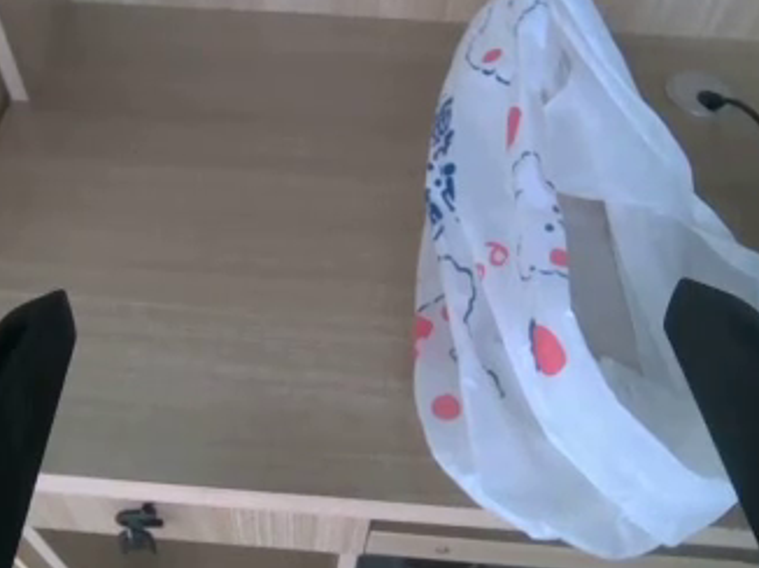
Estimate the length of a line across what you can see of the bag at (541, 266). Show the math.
True size ≈ 27.6 cm
Endpoints: (435, 117), (719, 516)
Size in pixels = √((719 − 435)² + (516 − 117)²) = 490 px
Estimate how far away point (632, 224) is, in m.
0.522
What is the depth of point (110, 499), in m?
0.470
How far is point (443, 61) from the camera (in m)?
0.648
